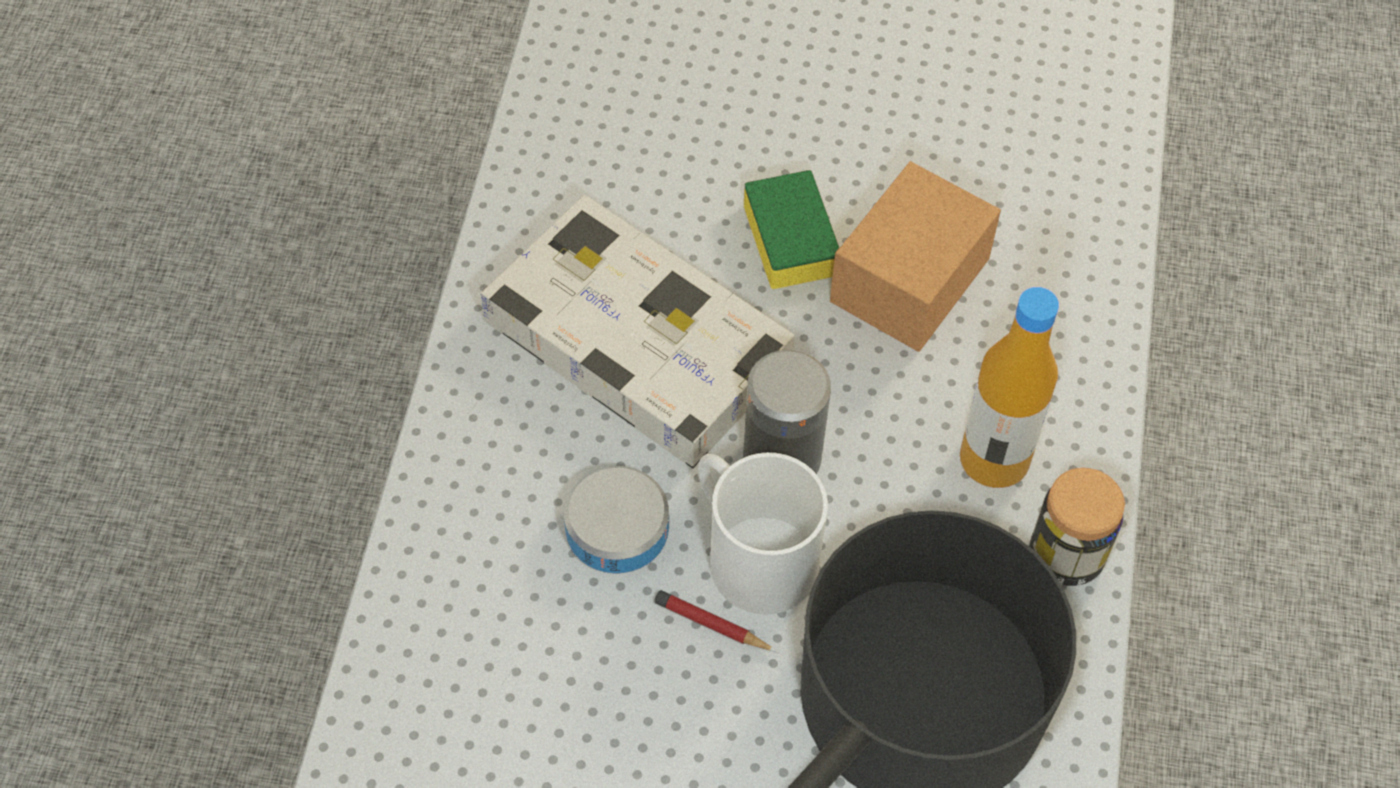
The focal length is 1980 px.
Q1. What is the Euclidean distance between the jar near 1079,525 and the can near 616,519?
A1. 0.37 meters

Q2. How far does the jar near 1079,525 lie from the point of view of this shot?
A2. 1.53 meters

Q3. Kindly provide the distance between the bottle near 1012,395 and pixel 1142,552.
A3. 0.98 meters

Q4. Distance of pixel 820,634 relative to the marker near 710,620?
A4. 0.09 meters

Q5. In this image, which is closer: pixel 1132,781 or the marker near 710,620?
A5. The marker near 710,620

Q6. How far is pixel 1044,513 from me, looking through this camera?
A6. 1.55 meters

Q7. i need the depth for the can near 616,519
A7. 1.59 meters

Q8. Guess how far pixel 820,634 is from the lens.
A8. 1.58 meters

